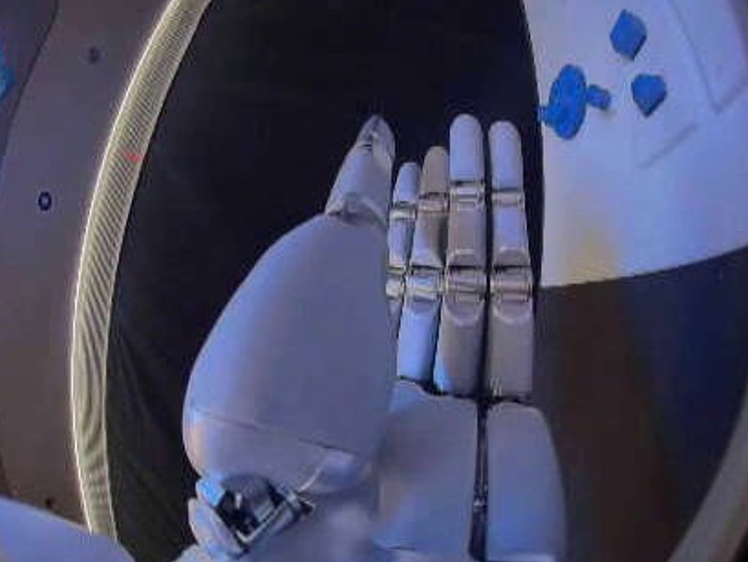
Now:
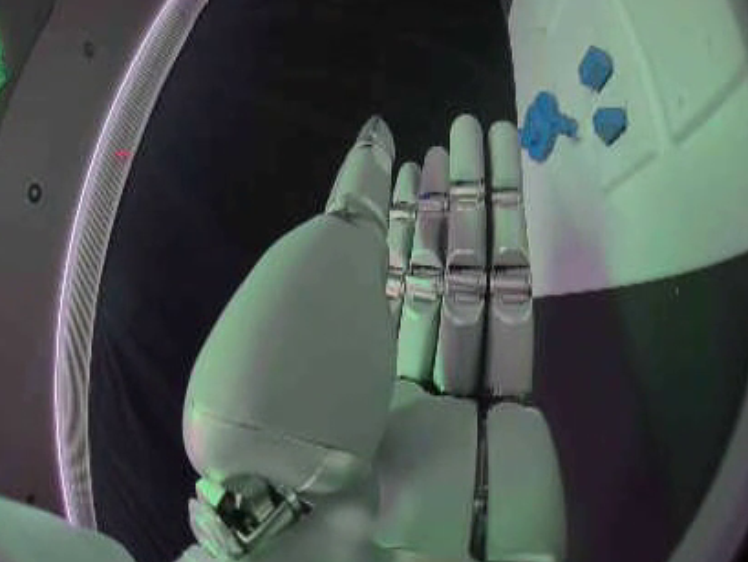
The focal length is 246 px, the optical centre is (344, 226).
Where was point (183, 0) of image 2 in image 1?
[186, 1]
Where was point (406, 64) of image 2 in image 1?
[417, 49]
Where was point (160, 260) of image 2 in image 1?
[171, 260]
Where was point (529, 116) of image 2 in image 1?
[555, 91]
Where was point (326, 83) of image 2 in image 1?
[335, 72]
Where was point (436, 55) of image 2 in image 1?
[446, 39]
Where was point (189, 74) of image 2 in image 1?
[195, 72]
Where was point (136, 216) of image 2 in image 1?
[147, 218]
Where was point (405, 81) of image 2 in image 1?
[415, 66]
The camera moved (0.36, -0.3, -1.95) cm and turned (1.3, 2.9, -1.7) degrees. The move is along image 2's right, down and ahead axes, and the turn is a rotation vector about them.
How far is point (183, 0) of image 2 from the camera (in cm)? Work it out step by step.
In image 1: (186, 1)
Lens distortion: too large to triangulate
Depth by eye ≈ 124.0 cm
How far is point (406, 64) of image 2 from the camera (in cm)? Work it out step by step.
In image 1: (417, 49)
Lens distortion: too large to triangulate
Depth by eye ≈ 72.8 cm
